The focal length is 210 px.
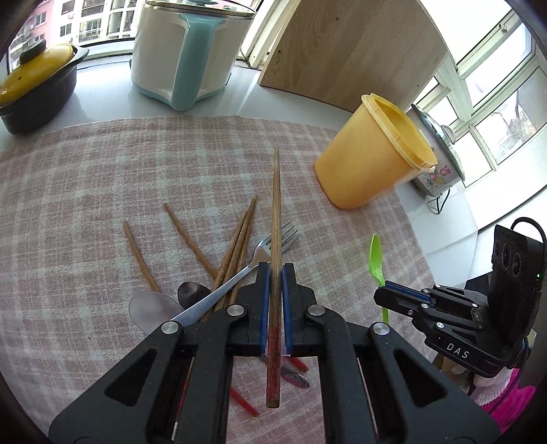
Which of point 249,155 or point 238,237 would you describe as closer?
point 238,237

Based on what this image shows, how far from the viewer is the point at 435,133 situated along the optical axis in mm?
380

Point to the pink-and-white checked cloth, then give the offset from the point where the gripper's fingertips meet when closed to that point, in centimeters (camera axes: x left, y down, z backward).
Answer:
[103, 178], offset (18.0, -7.4, -3.4)

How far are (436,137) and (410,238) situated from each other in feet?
0.880

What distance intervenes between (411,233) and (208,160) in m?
0.403

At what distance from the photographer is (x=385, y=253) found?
1.006 ft

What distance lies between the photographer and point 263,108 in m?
0.333

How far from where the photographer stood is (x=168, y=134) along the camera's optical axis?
0.731 ft

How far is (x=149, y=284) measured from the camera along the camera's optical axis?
15.2 cm

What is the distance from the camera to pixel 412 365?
4.6 centimetres

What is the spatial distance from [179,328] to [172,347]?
11mm

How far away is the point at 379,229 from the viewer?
326 mm

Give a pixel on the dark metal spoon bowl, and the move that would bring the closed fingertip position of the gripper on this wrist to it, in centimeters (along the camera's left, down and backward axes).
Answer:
(191, 294), offset (6.6, 2.8, -2.1)

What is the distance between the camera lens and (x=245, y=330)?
7.2cm

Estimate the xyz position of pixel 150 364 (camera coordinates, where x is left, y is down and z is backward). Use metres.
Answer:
(0.043, 0.052, -0.050)

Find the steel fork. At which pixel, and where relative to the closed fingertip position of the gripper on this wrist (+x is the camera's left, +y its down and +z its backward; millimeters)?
[232,281], offset (36, 22, -43)

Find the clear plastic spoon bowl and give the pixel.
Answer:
(152, 307)

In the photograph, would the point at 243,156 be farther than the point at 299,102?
No

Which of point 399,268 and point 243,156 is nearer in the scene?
point 243,156

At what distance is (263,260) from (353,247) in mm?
141

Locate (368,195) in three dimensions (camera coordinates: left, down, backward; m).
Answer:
(-0.126, -0.027, -0.261)
